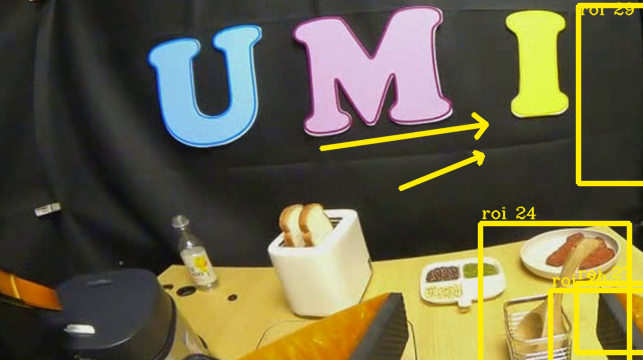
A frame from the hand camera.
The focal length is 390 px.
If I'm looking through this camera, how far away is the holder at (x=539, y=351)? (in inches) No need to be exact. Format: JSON {"estimate_in": 14}
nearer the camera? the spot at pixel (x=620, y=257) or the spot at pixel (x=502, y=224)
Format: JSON {"estimate": "spot at pixel (x=620, y=257)"}
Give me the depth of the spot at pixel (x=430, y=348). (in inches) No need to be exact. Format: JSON {"estimate_in": 21}
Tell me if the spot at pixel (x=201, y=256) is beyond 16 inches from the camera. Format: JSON {"estimate": true}
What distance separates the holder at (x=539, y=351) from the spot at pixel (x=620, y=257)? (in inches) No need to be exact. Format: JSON {"estimate_in": 16}
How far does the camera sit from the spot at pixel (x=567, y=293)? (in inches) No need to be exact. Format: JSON {"estimate_in": 21}
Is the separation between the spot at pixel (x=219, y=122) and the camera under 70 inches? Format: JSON {"estimate": true}
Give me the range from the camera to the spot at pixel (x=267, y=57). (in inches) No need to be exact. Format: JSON {"estimate_in": 35}
